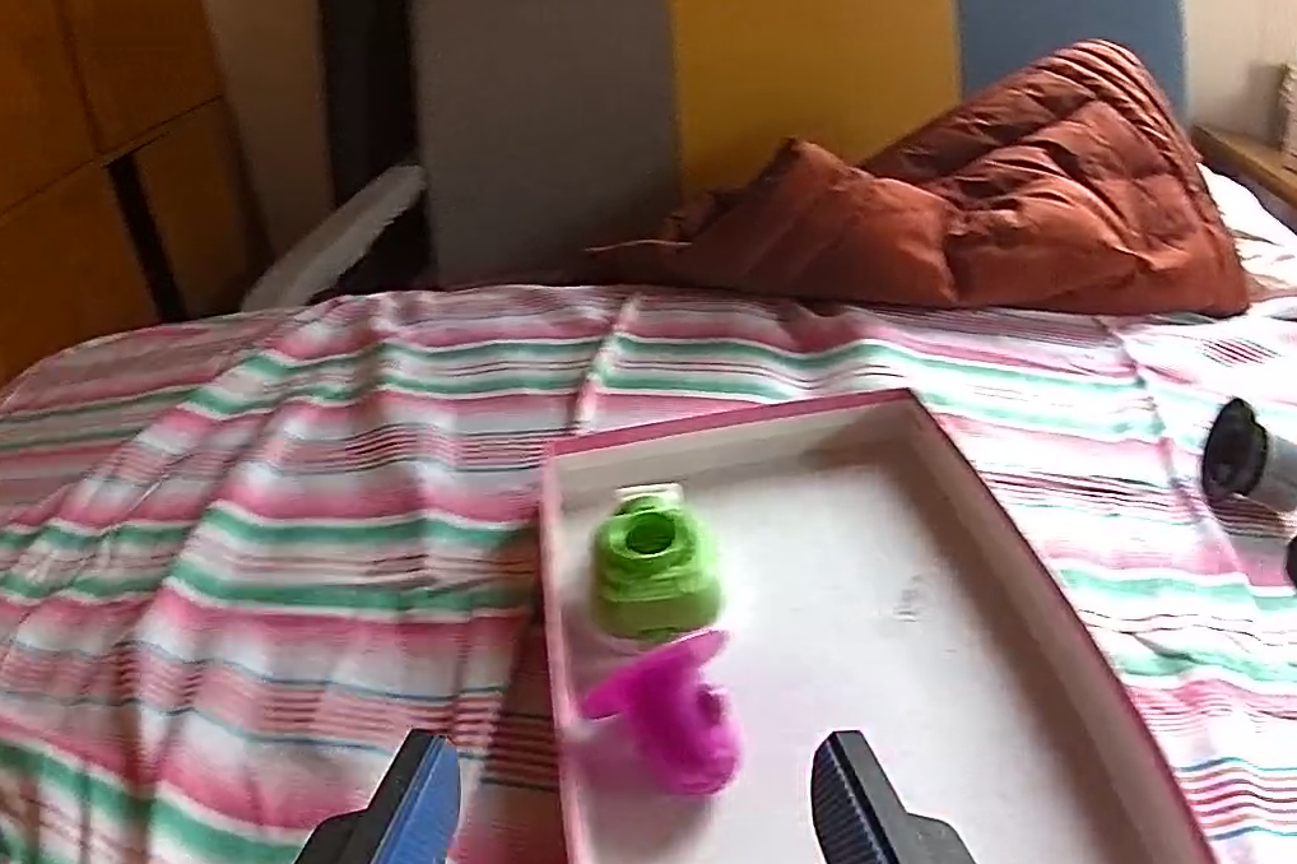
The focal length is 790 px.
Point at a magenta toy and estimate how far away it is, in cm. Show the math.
Location: (672, 723)
Opposite edges: (650, 650), (668, 793)
Span in pixels = sqrt((668 - 650)^2 + (793 - 650)^2) = 144 px
True span ≈ 4.7 cm
Depth = focal length * true span / span in pixels = 790 * 4.7 / 144 = 25.8 cm
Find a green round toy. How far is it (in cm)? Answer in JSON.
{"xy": [652, 566], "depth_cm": 28.2}
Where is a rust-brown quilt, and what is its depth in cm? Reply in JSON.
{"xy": [984, 207], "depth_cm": 51.8}
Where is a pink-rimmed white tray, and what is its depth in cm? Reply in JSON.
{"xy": [920, 665], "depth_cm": 28.0}
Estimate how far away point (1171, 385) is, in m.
0.414
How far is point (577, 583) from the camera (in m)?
0.327
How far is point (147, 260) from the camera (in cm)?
105.1
